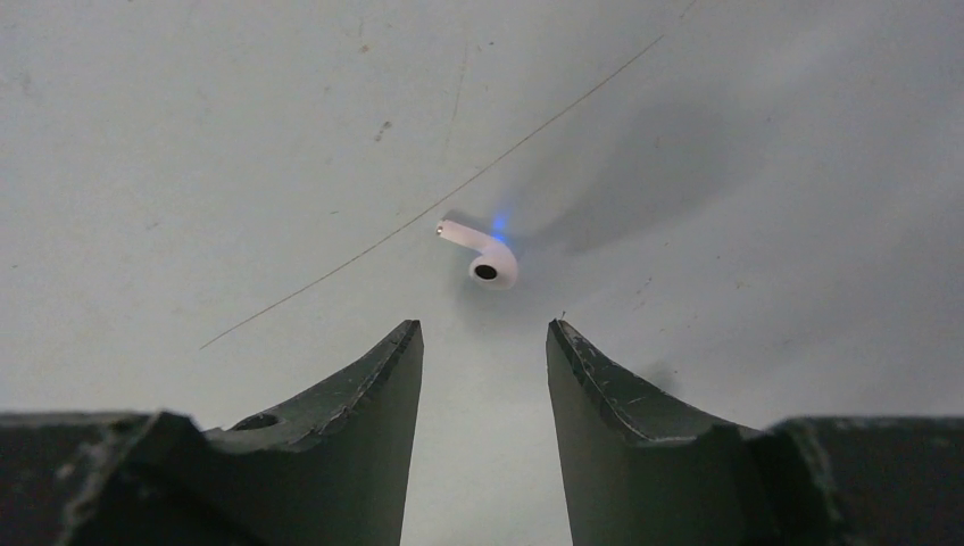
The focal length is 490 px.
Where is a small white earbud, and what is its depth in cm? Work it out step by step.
Position in the image: (493, 267)
Endpoints: (448, 221), (512, 285)
Apparent span = sqrt((512 - 448)**2 + (285 - 221)**2) = 91 px
Actual span ~ 3.1 cm
Distance from the camera = focal length * actual span / apparent span = 490 * 3.1 / 91 = 16.7 cm
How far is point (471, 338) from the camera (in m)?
0.171
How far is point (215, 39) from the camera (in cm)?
15.3
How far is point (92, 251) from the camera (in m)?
0.155
